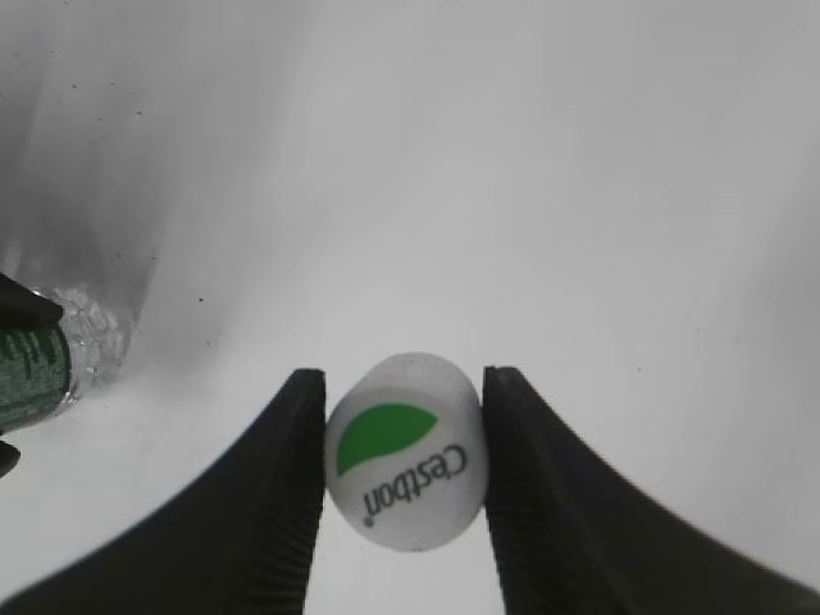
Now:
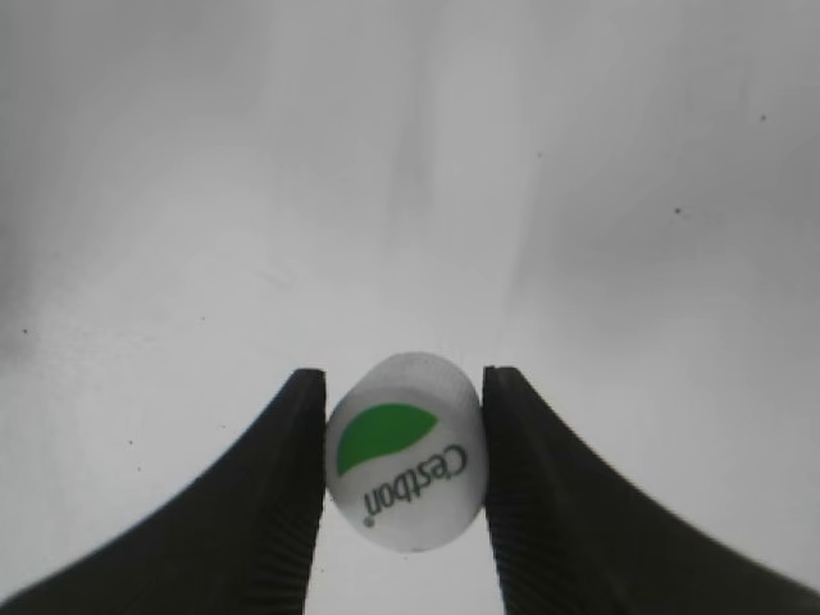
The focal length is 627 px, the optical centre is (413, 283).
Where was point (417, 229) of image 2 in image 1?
[460, 339]
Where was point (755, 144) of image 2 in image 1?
[666, 339]
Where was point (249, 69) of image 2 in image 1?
[384, 223]
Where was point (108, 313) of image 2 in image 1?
[246, 344]
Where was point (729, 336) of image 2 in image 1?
[633, 447]
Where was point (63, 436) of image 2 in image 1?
[186, 419]
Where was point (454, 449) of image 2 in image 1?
moved
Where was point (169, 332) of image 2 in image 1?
[284, 366]
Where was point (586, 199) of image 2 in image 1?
[565, 346]
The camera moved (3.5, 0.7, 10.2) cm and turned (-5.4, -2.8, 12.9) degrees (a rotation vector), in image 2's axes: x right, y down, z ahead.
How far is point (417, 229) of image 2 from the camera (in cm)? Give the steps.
Same point in image 1: (460, 339)
Lens distortion: small
Without the rotation = (460, 339) rotated by (5.4, 2.8, -12.9) degrees = (495, 265)
Shift in x = 495 - 417 = 78 px
Pixels from centre = 495 - 413 = 82 px
Depth = (focal length * move right - pixels from centre * move ahead) / shift = (627 * 3.5 - 82 * 10.2) / 78 = (2194.5 - 836.4) / 78 = 1358.1 / 78 = 17.4 cm
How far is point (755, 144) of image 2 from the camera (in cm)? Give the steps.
Same point in image 1: (666, 339)
Lens distortion: small
Without the rotation = (666, 339) rotated by (5.4, 2.8, -12.9) degrees = (702, 218)
Shift in y = 218 - 144 = 74 px
Pixels from centre = 218 - 283 = -65 px
Depth = (focal length * move down - pixels from centre * move ahead) / shift = (627 * 0.7 - (-65) * 10.2) / 74 = (438.9 - (-663)) / 74 = 1101.9 / 74 = 14.9 cm
